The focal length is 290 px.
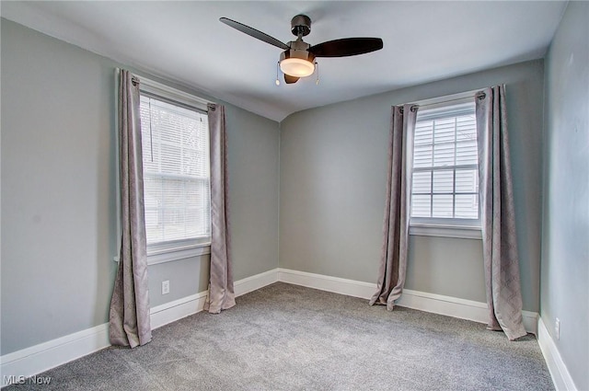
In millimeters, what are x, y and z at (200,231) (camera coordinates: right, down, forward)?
(-1051, 400, 3203)

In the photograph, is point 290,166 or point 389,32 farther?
point 290,166

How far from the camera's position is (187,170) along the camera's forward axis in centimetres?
306

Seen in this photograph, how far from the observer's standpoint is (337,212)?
3.79 m

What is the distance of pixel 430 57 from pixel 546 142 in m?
1.22

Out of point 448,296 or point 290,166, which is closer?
point 448,296

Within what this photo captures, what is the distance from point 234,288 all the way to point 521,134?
340cm

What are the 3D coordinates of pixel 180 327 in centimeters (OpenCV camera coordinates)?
(-108, 126, 272)

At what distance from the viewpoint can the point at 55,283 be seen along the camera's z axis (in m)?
2.11

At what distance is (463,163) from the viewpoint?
9.70 feet

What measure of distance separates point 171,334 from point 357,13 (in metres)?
2.99

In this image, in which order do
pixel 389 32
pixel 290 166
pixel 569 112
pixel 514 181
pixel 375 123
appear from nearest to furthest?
1. pixel 569 112
2. pixel 389 32
3. pixel 514 181
4. pixel 375 123
5. pixel 290 166

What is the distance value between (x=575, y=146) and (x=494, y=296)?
1524mm

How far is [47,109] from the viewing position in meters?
2.08

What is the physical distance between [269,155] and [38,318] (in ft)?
9.62

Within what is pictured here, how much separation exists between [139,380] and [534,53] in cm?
403

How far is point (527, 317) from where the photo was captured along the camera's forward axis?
2.61 m

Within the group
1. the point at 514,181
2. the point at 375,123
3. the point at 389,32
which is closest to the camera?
the point at 389,32

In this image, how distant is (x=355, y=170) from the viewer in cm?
363

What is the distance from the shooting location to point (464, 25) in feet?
6.88

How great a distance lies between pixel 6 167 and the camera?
1.90 metres

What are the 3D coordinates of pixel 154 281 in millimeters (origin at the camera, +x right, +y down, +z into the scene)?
(-1345, 820, 2754)
